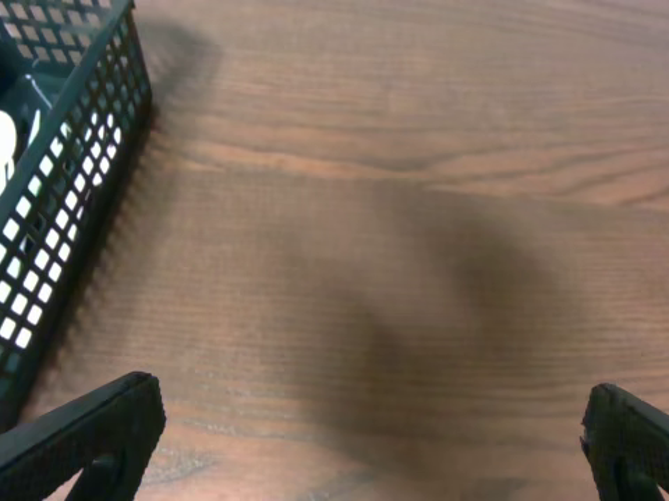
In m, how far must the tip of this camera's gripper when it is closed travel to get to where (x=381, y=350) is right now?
0.168

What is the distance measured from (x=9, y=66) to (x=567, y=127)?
1.373 feet

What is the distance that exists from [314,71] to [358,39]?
5.7 cm

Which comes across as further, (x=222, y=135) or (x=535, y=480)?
(x=222, y=135)

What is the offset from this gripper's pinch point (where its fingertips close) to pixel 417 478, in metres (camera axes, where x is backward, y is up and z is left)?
(-0.133, -0.082, -0.035)

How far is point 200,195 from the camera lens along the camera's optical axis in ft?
1.013

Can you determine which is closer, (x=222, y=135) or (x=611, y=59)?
(x=222, y=135)

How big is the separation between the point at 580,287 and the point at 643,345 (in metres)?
0.049

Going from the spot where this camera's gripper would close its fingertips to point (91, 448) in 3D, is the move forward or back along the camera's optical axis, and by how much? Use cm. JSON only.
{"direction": "back", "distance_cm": 1.7}

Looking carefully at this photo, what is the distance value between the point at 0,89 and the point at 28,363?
0.209 metres

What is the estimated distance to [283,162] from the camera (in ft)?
1.063

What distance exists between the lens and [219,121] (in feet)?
1.118

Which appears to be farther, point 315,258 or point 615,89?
point 615,89

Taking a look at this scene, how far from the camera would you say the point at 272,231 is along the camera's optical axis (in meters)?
0.296

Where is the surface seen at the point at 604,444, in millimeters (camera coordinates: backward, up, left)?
(-84, -38, -53)

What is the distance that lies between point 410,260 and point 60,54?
0.944 ft

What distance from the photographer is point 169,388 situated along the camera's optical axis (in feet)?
0.816

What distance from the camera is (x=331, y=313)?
0.885ft

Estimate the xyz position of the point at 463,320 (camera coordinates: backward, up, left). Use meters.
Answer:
(-0.269, -0.043, -0.078)

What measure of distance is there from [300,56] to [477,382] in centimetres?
29.0

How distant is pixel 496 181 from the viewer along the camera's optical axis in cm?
31.9

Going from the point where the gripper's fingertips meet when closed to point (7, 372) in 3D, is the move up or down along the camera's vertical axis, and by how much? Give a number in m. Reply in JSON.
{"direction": "down", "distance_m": 0.024}

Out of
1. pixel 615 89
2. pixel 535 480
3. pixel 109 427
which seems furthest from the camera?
pixel 615 89

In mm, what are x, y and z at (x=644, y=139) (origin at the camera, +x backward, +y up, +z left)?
(-342, 89, -250)

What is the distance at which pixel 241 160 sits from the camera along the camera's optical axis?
32.4 centimetres

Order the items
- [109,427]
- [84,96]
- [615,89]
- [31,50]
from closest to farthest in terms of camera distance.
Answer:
[109,427] → [84,96] → [31,50] → [615,89]

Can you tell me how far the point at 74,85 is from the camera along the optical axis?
238 mm
